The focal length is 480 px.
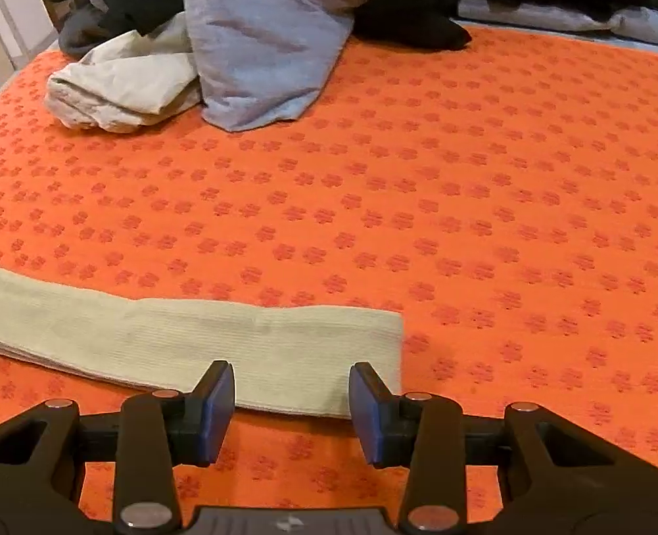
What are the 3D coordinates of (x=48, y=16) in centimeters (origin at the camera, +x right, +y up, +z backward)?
(-168.3, 153.2, -233.6)

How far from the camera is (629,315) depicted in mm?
223

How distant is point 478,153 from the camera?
11.95 inches

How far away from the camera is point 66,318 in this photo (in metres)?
0.24

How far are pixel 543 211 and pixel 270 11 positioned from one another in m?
0.23

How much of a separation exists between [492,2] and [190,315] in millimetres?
393

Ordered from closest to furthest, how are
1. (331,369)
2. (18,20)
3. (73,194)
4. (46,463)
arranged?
(46,463) → (331,369) → (73,194) → (18,20)

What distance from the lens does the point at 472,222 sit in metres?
0.27

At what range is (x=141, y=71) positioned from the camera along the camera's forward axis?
33.8 centimetres

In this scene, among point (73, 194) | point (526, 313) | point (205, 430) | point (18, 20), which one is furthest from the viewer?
point (18, 20)

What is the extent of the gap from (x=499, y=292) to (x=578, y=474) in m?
0.19

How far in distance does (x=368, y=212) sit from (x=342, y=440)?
13.3cm

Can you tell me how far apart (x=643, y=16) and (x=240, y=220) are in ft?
1.45

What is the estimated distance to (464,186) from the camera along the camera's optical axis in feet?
0.94

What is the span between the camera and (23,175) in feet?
1.13

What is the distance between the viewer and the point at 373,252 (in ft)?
0.87

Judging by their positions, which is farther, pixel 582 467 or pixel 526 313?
pixel 526 313

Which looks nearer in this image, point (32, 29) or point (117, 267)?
point (117, 267)

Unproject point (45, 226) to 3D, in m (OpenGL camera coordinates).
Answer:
(-0.202, 0.029, -0.308)

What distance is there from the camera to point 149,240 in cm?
28.5

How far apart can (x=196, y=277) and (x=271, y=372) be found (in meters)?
0.09

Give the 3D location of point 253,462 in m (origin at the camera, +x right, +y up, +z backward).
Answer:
(-0.032, -0.086, -0.201)

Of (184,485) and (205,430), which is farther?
(184,485)
